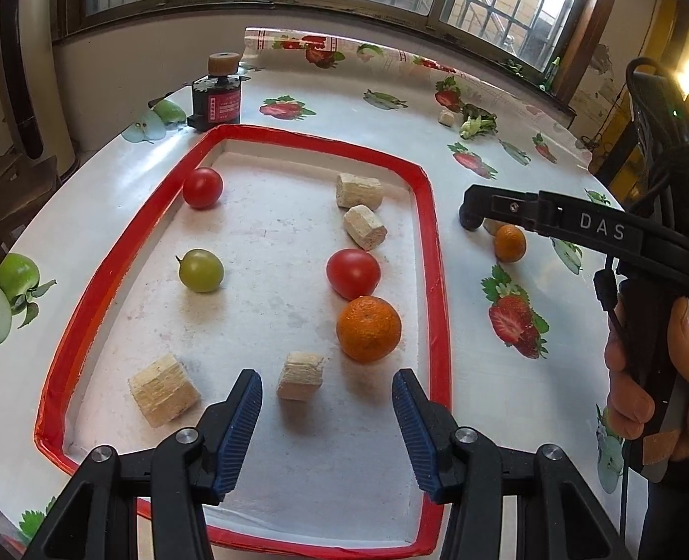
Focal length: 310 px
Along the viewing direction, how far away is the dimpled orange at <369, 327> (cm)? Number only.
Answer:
15.8
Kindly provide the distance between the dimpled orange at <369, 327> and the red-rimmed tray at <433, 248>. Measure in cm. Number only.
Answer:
9.4
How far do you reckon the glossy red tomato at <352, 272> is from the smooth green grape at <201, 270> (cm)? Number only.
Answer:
9.0
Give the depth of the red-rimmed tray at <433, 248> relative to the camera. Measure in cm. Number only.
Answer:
21.9
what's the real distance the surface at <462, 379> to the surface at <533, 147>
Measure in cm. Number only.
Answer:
64.3
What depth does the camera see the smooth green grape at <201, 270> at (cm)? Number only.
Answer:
16.7
